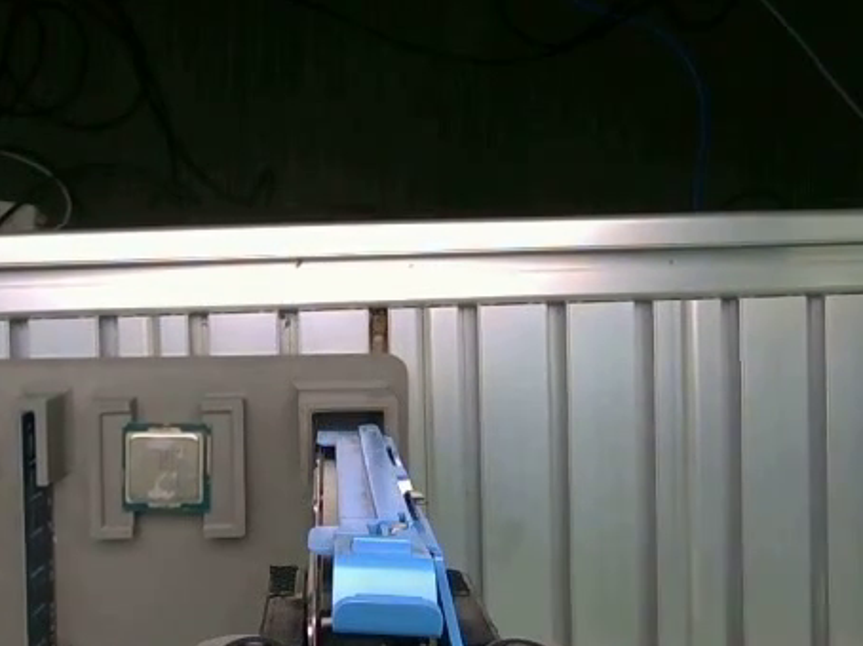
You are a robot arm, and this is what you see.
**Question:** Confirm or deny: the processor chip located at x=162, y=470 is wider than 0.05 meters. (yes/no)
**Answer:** No

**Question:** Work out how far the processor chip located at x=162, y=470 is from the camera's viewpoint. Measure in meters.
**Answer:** It's about 0.314 meters away.

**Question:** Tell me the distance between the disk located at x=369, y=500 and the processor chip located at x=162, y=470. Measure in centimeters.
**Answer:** It's about 15.6 centimeters.

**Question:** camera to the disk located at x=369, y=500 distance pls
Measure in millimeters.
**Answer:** It's about 182 millimeters away.

